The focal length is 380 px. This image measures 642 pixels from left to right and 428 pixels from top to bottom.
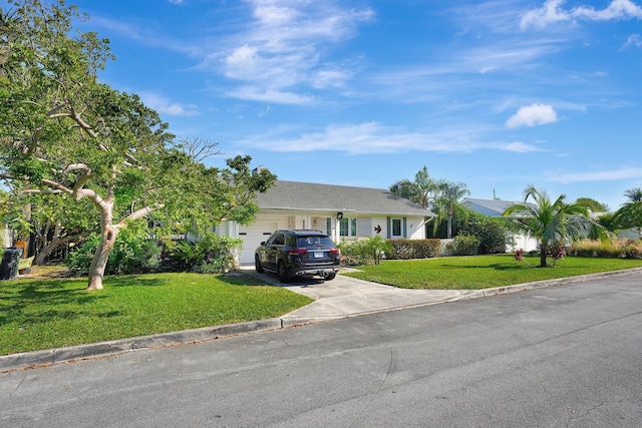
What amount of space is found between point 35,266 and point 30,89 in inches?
469

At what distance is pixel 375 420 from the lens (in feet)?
11.3

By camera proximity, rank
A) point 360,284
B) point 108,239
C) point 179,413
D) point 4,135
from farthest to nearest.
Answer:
1. point 360,284
2. point 108,239
3. point 4,135
4. point 179,413

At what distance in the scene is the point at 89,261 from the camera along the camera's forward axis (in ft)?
43.3

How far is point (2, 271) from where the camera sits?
12.3 metres

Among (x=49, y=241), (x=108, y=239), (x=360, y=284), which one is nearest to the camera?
(x=108, y=239)

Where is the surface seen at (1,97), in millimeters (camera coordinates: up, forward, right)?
(2054, 6621, -5638)

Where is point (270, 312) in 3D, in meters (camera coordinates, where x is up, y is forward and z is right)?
(-2.00, 7.62, -1.03)

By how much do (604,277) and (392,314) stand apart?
11.0 meters

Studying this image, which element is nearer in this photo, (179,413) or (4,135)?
(179,413)

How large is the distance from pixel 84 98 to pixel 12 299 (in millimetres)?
4994

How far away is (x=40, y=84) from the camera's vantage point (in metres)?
7.48

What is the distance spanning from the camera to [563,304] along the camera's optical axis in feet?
29.1

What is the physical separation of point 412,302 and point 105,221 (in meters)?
8.31

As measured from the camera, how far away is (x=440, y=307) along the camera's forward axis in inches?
346

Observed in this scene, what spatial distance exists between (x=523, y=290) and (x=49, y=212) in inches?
558

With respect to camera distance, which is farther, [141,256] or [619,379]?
[141,256]

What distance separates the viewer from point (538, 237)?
1716 centimetres

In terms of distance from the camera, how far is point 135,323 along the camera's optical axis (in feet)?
22.1

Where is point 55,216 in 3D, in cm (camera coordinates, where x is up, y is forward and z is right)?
(-7, 1222, -864)

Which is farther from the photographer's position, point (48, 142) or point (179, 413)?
point (48, 142)

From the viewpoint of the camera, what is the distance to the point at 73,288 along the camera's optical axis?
10.4 metres

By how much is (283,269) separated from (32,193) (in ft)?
22.7
